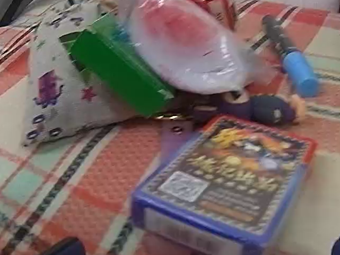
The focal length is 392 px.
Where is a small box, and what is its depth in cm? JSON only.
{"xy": [118, 72], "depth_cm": 21.2}
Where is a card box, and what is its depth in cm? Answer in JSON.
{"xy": [223, 189], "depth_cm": 16.5}
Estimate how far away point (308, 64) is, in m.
0.279
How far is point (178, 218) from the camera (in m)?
0.153
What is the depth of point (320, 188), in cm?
19.6
